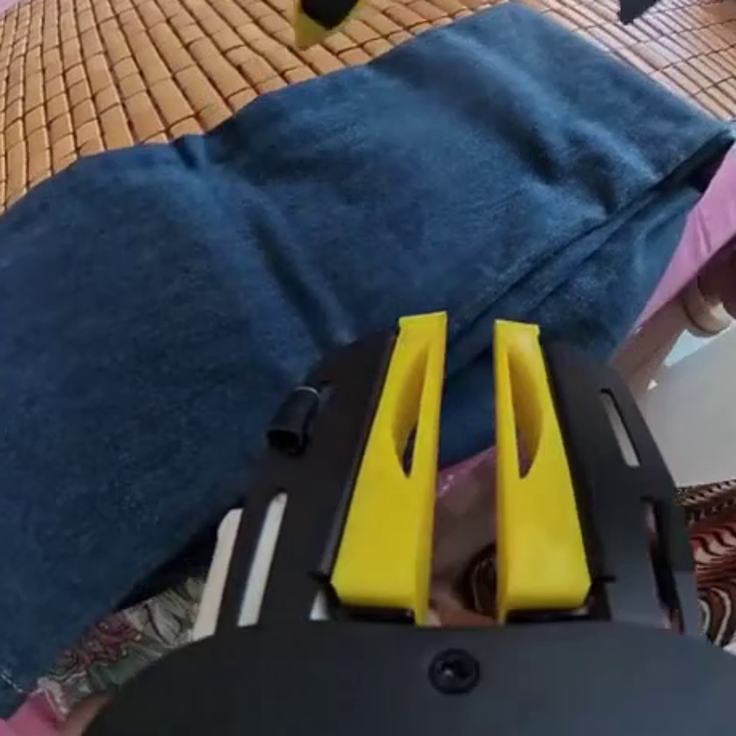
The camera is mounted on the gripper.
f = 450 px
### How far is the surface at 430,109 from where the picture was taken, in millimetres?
250 mm or so.

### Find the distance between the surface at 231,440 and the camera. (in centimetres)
Its depth is about 18.3 cm.

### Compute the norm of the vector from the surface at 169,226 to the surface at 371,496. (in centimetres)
approx 20.6 cm

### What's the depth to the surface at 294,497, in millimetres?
About 79 mm.

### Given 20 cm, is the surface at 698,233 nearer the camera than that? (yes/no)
no

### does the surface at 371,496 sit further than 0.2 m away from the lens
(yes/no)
no

